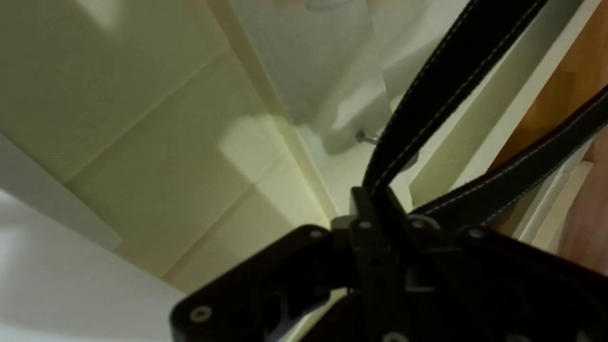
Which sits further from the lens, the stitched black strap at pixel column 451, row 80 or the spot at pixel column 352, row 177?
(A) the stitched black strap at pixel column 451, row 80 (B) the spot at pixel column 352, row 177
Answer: (B) the spot at pixel column 352, row 177
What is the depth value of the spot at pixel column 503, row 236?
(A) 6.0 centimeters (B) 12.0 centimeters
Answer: (B) 12.0 centimeters
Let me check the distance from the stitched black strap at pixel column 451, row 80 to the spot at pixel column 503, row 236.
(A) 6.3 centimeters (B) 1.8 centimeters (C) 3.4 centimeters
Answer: (A) 6.3 centimeters
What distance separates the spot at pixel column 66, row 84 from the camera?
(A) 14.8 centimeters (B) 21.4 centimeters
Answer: (A) 14.8 centimeters
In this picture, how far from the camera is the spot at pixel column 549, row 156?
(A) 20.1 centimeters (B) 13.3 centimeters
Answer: (A) 20.1 centimeters
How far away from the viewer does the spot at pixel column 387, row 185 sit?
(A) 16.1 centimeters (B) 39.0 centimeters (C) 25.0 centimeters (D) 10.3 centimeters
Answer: (A) 16.1 centimeters
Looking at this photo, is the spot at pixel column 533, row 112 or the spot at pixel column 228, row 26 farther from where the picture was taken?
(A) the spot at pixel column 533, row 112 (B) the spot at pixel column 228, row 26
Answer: (A) the spot at pixel column 533, row 112
